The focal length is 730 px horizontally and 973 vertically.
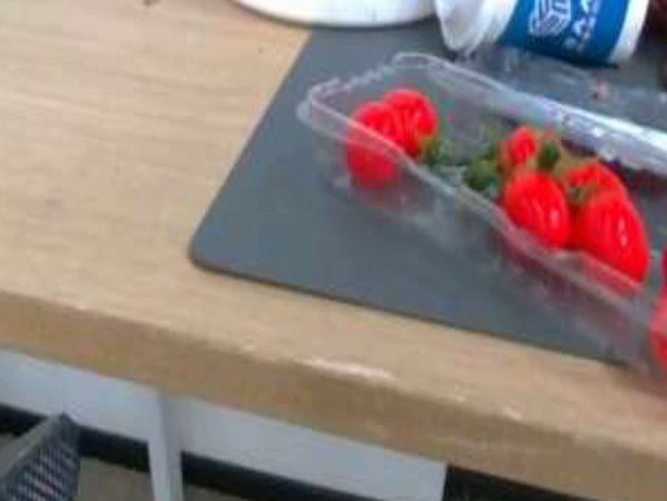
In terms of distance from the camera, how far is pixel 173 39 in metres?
0.46

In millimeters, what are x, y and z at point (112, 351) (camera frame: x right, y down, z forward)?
(-78, 27, 252)

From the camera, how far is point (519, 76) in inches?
17.05

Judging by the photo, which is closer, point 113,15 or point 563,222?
point 563,222

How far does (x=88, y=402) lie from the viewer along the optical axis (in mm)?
1145

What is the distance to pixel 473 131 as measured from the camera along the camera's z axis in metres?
0.34

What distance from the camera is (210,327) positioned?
248 millimetres

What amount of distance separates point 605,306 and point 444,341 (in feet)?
0.18

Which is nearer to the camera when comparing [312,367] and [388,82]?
[312,367]

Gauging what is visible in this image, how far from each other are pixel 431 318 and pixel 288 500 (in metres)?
0.92

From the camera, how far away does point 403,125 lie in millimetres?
322

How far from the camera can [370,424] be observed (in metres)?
0.24

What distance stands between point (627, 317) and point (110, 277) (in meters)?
0.18

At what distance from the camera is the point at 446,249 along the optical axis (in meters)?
0.29

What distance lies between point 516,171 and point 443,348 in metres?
0.07

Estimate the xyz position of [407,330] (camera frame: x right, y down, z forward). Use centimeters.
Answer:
(2.6, 2.2, 25.5)

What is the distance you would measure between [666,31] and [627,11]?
6.5 centimetres

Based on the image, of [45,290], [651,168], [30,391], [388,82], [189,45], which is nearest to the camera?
[45,290]

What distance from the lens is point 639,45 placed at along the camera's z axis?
0.49 metres

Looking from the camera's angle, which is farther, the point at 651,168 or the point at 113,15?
the point at 113,15

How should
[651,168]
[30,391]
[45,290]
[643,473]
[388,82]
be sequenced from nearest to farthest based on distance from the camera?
[643,473] < [45,290] < [651,168] < [388,82] < [30,391]

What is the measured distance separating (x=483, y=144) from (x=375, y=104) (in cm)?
5.3

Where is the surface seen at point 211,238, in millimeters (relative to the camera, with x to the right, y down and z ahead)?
(-48, -3, 286)
